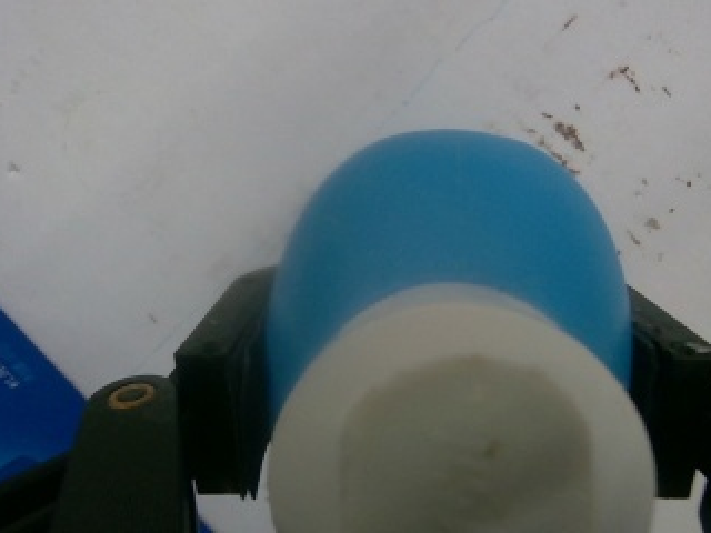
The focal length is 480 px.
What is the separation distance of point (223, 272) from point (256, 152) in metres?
0.060

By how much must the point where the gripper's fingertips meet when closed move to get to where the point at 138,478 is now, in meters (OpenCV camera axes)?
(-0.040, 0.018, -0.055)

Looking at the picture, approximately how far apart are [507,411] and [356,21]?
7.95 inches

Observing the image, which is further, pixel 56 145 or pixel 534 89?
pixel 56 145

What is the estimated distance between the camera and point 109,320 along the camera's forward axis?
246 millimetres

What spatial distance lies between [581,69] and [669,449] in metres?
0.179

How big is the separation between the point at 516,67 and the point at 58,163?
8.69 inches

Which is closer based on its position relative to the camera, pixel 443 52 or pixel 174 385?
pixel 174 385

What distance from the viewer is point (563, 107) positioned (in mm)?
206

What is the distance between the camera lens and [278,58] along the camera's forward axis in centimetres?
21.9

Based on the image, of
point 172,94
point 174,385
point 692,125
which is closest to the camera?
point 174,385

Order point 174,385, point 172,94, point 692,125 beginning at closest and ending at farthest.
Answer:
point 174,385, point 692,125, point 172,94

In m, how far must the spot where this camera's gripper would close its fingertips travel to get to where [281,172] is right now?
0.134

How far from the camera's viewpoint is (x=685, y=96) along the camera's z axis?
200 millimetres

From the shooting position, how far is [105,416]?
67 millimetres

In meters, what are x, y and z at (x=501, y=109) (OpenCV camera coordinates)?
(0.065, -0.069, 0.210)

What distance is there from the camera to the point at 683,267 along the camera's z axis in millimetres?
209

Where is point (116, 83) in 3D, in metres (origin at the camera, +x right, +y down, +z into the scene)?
(-0.113, -0.087, 0.230)

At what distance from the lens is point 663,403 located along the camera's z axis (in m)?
0.074

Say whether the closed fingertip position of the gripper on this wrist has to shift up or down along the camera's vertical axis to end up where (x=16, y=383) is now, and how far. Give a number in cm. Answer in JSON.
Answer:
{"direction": "down", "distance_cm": 4.8}

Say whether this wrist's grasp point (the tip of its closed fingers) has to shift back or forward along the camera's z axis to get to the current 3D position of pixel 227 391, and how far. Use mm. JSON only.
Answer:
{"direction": "back", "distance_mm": 38}

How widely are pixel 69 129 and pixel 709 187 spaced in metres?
0.297

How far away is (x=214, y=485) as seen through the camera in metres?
0.076

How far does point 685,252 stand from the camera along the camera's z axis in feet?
0.681

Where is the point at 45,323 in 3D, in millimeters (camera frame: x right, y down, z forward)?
(-159, 29, 251)

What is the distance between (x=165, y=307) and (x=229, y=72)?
0.385 feet
